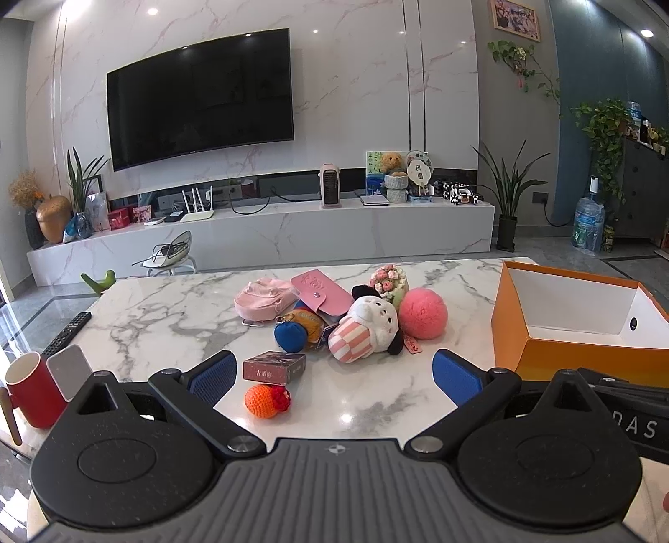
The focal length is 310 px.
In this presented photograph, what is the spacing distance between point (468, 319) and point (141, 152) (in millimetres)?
2000

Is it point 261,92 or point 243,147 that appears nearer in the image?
point 261,92

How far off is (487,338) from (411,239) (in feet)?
4.51

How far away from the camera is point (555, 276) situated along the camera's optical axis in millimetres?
435

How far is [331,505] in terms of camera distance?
45mm

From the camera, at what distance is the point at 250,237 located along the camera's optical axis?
170.4 centimetres

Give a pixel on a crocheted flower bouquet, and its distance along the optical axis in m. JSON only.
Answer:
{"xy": [389, 282], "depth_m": 0.514}

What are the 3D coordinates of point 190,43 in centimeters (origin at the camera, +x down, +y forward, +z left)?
(-148.0, 136.9, 91.3)

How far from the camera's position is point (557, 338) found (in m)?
0.44

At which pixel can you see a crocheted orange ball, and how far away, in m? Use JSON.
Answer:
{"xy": [267, 400], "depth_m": 0.338}

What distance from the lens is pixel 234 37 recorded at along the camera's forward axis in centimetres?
132.3

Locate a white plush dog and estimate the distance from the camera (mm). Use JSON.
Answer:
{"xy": [368, 328], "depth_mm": 429}

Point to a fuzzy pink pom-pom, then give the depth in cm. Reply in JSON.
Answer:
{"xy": [422, 313], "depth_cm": 45.9}

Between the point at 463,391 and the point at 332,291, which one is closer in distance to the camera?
the point at 463,391

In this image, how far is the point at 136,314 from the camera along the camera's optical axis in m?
0.58

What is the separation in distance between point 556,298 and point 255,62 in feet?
5.93

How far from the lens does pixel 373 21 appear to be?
1.41 meters

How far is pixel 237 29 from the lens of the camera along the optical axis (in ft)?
4.49

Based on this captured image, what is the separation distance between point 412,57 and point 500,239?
1.33 m

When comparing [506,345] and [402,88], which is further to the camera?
[402,88]

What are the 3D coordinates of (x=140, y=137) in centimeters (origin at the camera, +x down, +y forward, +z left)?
(-89.6, 152.0, 123.1)

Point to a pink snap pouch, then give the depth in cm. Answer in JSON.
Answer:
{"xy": [322, 295], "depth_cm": 48.6}

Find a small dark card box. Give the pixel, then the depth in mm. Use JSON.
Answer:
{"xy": [274, 368], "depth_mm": 353}
